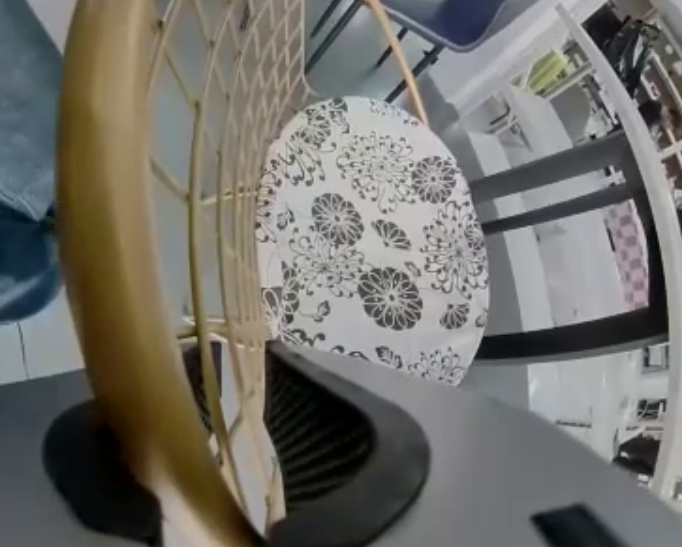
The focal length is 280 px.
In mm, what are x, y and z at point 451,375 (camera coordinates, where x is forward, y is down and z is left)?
(354, 121, -133)

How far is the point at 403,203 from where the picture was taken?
402mm

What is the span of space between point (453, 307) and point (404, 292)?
0.259 feet

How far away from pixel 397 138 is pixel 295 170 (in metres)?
0.169

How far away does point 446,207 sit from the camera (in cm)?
43.1

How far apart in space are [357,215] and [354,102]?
0.146 metres

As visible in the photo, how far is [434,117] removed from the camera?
4.688ft

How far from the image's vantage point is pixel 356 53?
4.057ft

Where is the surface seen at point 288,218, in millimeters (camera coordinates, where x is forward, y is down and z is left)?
(297, -57, 54)

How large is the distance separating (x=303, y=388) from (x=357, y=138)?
1.103 feet

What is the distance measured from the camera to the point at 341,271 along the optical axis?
1.082 feet

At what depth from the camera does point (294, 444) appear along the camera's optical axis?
3.79 inches

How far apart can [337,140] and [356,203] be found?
0.084 metres

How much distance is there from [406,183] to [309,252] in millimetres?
190

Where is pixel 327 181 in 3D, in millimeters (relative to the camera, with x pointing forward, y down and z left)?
(336, -110, 12)

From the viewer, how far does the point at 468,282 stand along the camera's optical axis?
1.374 feet

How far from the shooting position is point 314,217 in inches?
12.75

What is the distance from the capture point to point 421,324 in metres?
0.361
